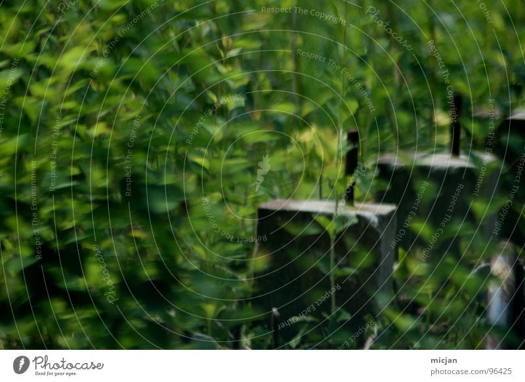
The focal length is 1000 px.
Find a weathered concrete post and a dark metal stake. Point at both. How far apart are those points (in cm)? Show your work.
Weathered concrete post: at (443, 182), depth: about 215.9 cm
Dark metal stake: at (352, 162), depth: about 209.8 cm
Gap across the image: about 20.8 cm
Depth gap = 215.9 - 209.8 = 6.1 cm
Straight-line distance = sqrt(gap across the image^2 + depth gap^2) = sqrt(20.8^2 + 6.1^2) = 21.7 cm
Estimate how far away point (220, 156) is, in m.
2.030
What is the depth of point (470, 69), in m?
2.123
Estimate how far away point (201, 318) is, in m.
2.037
